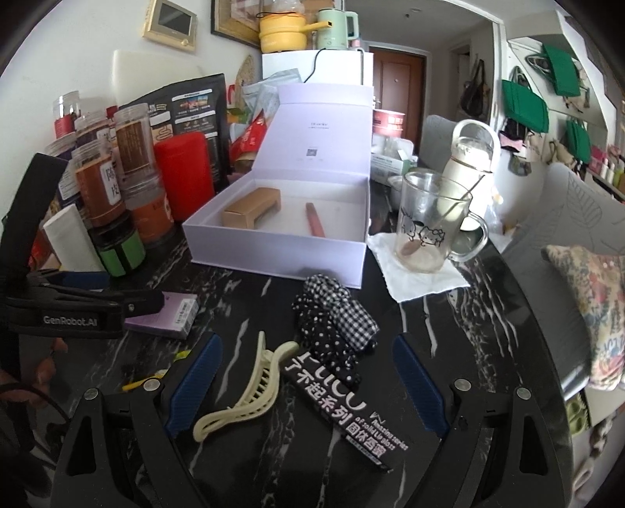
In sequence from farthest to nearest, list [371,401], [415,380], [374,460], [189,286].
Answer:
[189,286] → [371,401] → [374,460] → [415,380]

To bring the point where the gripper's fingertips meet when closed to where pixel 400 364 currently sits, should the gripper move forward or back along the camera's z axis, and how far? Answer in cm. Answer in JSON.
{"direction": "back", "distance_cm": 3.4}

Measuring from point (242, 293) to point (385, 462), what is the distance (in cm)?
21.4

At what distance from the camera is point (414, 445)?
0.424ft

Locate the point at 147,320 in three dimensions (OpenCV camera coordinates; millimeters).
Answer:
(-164, 55, 203)

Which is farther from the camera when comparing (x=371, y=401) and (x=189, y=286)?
(x=189, y=286)

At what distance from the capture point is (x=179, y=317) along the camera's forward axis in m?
0.209

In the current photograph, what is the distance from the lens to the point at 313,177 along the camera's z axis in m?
0.415

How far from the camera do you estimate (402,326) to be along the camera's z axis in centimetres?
22.0

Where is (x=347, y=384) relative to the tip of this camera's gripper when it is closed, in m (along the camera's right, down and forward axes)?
(0.029, 0.051, 0.033)

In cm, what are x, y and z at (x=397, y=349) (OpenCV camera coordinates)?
(4.1, 3.8, 10.0)

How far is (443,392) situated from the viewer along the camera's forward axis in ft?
0.206

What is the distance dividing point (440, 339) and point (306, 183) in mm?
341

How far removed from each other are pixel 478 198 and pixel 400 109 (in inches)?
147.66

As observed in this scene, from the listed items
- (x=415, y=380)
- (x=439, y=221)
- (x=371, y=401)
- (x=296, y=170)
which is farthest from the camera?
(x=296, y=170)

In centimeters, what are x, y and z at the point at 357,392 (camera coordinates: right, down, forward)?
(4.0, 10.0, 17.0)

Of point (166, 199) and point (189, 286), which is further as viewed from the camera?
point (166, 199)

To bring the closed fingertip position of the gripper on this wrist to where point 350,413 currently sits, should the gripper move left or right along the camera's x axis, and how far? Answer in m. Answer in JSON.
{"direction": "right", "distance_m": 0.028}

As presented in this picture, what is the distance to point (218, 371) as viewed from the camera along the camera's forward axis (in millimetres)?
184

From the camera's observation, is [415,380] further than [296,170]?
No

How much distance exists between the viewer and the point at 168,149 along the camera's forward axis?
307 millimetres

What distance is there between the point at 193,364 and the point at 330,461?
123 millimetres

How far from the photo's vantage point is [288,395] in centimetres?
16.9

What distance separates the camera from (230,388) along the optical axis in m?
0.172

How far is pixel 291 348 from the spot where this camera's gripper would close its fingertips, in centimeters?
6.3

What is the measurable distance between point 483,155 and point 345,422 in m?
0.405

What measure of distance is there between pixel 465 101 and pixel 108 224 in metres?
2.496
